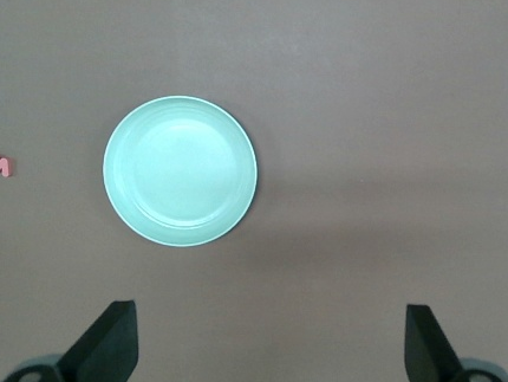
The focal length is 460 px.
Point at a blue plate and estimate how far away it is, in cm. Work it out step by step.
Pixel: (180, 166)
Opposite edges: (103, 170), (256, 170)
Size in the image = 256 - 103 = 153 px
Real size: about 20.0 cm
Depth = focal length * real size / size in the image = 460 * 20.0 / 153 = 60.1 cm
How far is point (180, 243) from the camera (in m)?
0.607
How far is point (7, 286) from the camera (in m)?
0.629
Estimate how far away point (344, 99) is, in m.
0.618
